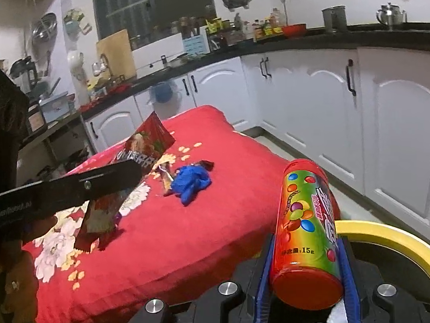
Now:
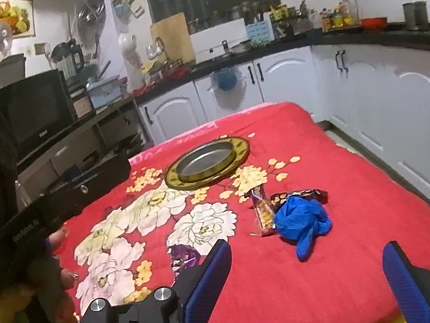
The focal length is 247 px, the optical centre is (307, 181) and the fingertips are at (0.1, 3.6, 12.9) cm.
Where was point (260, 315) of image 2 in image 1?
[152, 246]
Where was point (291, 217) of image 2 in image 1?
[180, 177]
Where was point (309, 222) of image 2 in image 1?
[192, 179]
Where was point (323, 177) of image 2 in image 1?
[216, 155]
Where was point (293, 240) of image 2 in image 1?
[181, 193]
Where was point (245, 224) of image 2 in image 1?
[154, 191]
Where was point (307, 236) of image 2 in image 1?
[189, 188]
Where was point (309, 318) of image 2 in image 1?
[182, 243]
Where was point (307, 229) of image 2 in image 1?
[190, 184]
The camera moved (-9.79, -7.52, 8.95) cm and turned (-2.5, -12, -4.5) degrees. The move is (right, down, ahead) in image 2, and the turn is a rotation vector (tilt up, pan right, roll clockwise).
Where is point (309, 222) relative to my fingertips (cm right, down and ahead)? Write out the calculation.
Match in image 1: (192, 179)
Lens distortion: large, but it mostly cancels out here
Corrected for the turn = (192, 179) rotated by (2.5, 12, 4.5) degrees = (251, 162)
Parallax in y = 162 - 222 = -60 px
Pixels from centre = 162 - 181 = -19 px
Depth = (focal length * move down - pixels from centre * move ahead) / parallax = (247 * (-7.52) - (-19) * 8.95) / (-60) = (-1857.44 - (-170.05)) / (-60) = -1687.39 / (-60) = 28.1 cm
Right of the camera = (x - centre x) * depth / focal length = (309 - 307) * 28.1 / 247 = 0.2 cm
Down from the camera = (y - centre y) * depth / focal length = (222 - 181) * 28.1 / 247 = 4.7 cm
From the fingertips = (right, down, depth) - fingertips = (0.2, 4.7, 28.1) - (0.1, 3.6, 12.9) = (0.1, 1.1, 15.2) cm
If I closed now, would that point be between the fingertips? no
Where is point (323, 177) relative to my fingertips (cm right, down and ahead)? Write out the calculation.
Match in image 1: (216, 155)
Lens distortion: too large to triangulate
Depth: about 36.9 cm
Right of the camera = (x - centre x) * depth / focal length = (323 - 307) * 36.9 / 247 = 2.4 cm
Down from the camera = (y - centre y) * depth / focal length = (177 - 181) * 36.9 / 247 = -0.6 cm
From the fingertips = (right, down, depth) - fingertips = (2.4, -0.6, 36.9) - (0.1, 3.6, 12.9) = (2.3, -4.2, 24.0) cm
If I closed now, would that point be between the fingertips? no
